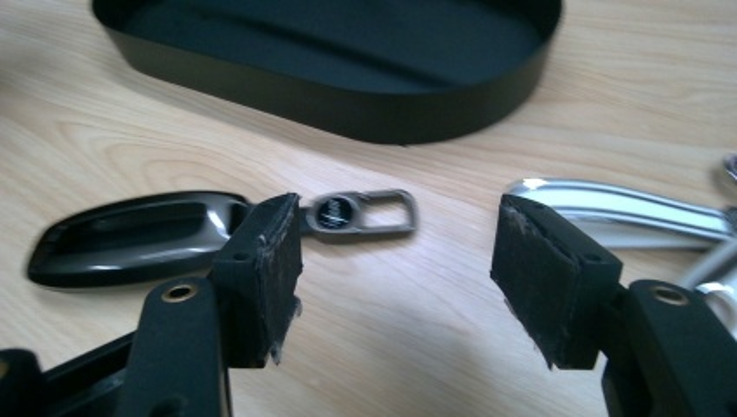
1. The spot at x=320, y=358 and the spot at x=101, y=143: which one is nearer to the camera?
spot at x=320, y=358
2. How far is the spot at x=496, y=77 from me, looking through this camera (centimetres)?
15.5
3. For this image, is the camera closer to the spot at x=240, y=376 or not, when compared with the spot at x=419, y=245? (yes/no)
Yes.
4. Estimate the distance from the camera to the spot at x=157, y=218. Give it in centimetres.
15.0
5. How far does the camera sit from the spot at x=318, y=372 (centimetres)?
12.4
